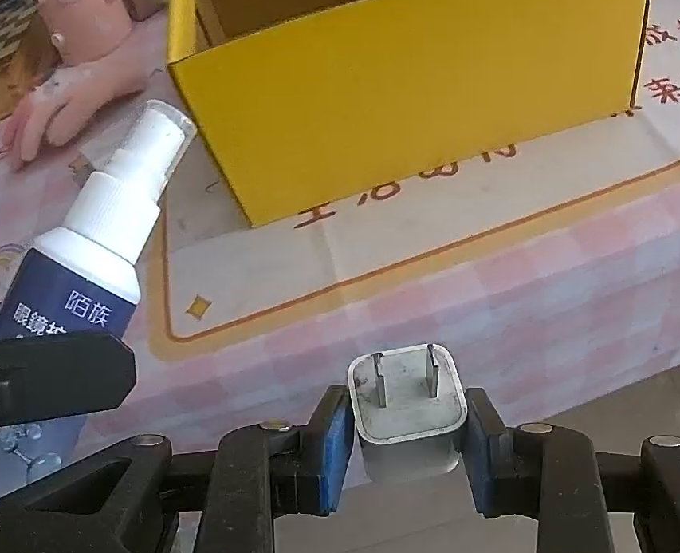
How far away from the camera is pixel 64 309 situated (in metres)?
0.129

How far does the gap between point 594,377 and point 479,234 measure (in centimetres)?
13.2

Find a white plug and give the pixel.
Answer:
(410, 403)

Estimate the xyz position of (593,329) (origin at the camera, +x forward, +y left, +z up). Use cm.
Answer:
(29.8, -13.5, -2.9)

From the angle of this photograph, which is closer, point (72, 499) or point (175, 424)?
point (72, 499)

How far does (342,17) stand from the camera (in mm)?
234

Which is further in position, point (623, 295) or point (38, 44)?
point (38, 44)

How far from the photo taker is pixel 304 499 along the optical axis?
0.092 metres

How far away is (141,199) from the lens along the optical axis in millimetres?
142

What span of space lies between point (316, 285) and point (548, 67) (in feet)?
0.533

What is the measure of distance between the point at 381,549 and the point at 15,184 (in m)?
0.764

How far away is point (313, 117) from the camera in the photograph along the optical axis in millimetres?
276

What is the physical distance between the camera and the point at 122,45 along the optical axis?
0.555m

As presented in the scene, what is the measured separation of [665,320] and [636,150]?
0.102 metres

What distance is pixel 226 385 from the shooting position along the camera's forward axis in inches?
10.92

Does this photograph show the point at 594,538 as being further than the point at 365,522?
No

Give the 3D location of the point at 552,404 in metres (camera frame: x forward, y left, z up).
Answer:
(0.354, -0.132, -0.082)

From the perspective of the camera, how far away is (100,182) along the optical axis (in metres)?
0.139
